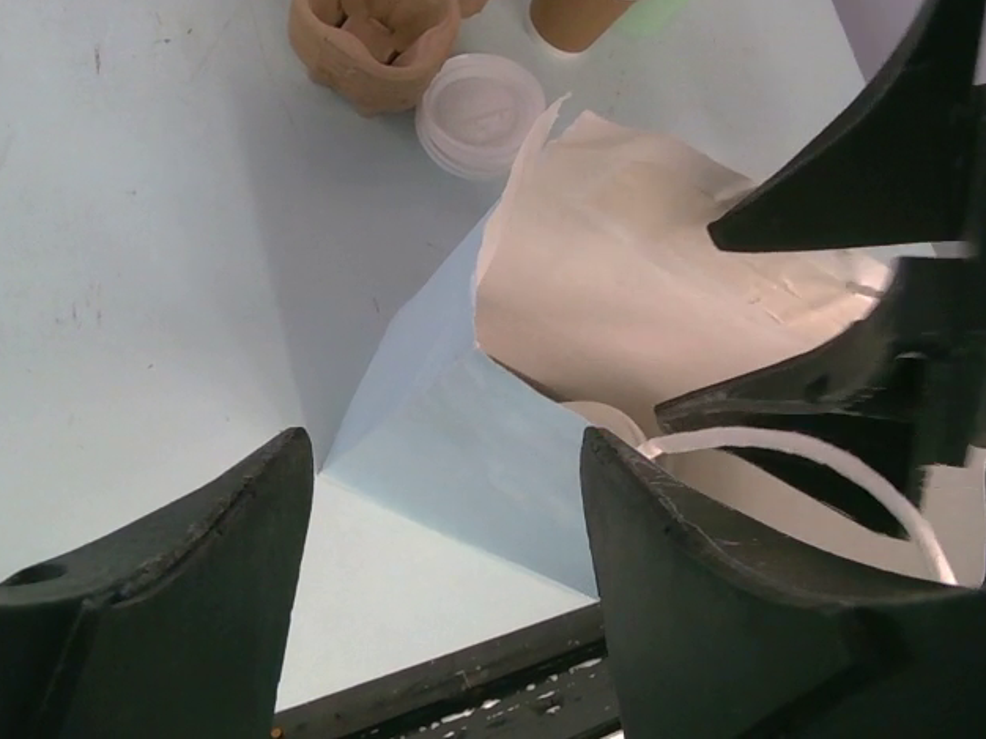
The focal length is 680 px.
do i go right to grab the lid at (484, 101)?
yes

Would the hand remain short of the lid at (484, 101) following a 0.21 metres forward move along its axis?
yes

